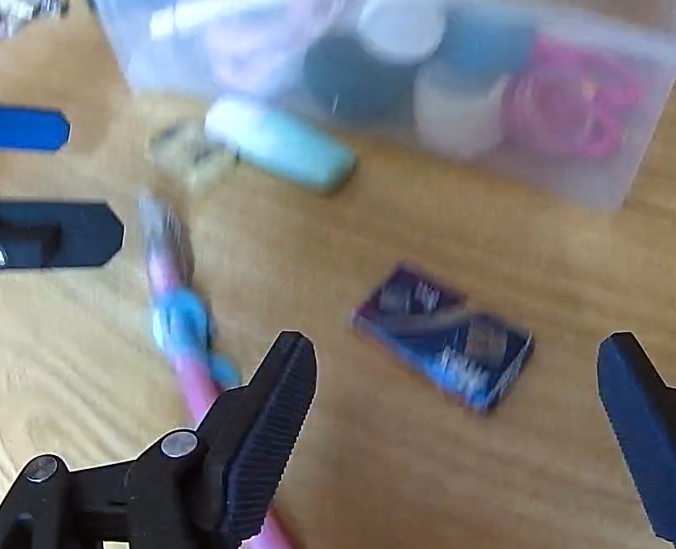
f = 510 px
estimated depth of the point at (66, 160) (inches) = 9.2
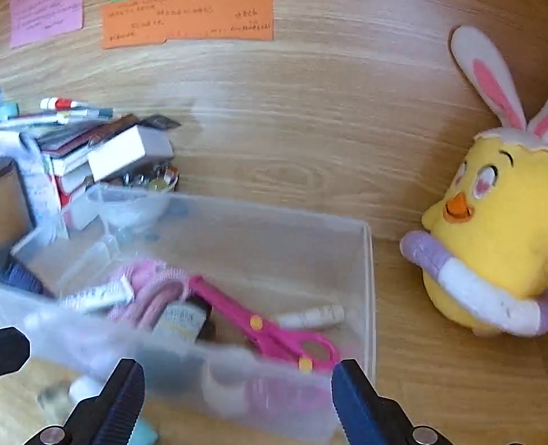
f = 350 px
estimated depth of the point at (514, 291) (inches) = 8.2
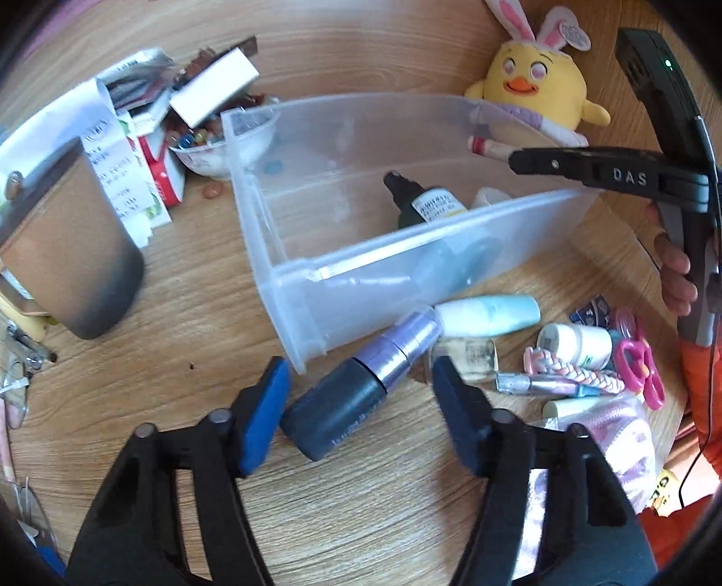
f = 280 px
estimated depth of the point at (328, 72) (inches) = 9.4
